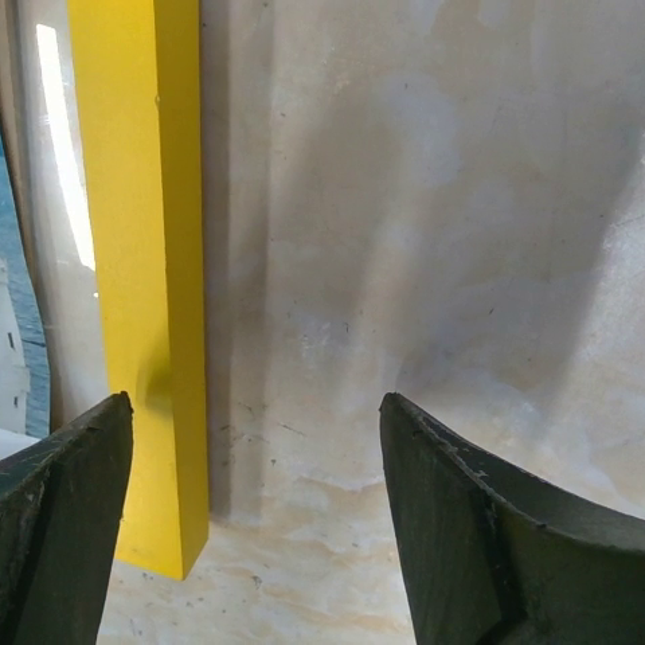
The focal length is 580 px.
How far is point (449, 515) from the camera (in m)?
0.09
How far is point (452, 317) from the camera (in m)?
0.14
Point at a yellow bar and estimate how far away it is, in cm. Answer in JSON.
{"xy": [135, 36], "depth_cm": 11.7}
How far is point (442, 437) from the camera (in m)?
0.11
